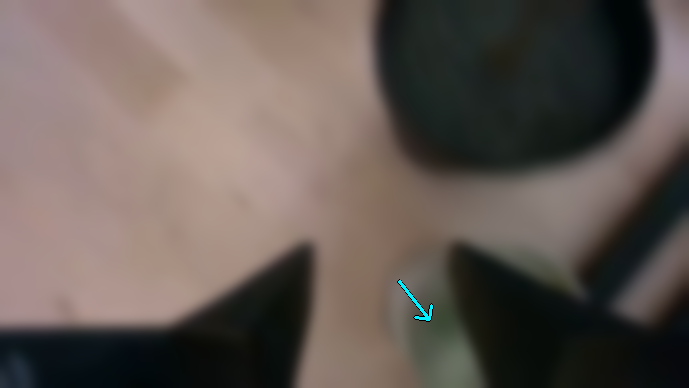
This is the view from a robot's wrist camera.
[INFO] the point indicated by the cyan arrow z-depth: 9 inches
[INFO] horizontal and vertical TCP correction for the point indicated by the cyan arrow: 2 inches right, then 4 inches down
